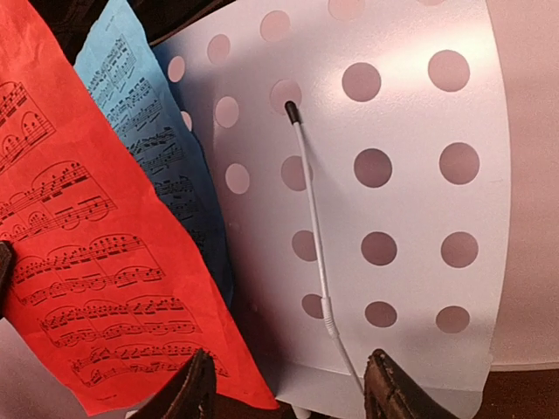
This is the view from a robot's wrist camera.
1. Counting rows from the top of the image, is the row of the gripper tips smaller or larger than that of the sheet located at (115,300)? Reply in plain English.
The row number is larger for the gripper tips.
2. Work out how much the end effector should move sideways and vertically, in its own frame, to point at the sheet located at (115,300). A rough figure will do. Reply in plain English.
It's 11 cm to the left and 3 cm down in the gripper's frame.
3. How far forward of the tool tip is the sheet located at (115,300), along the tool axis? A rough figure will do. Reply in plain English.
Roughly 6 cm ahead of the tips.
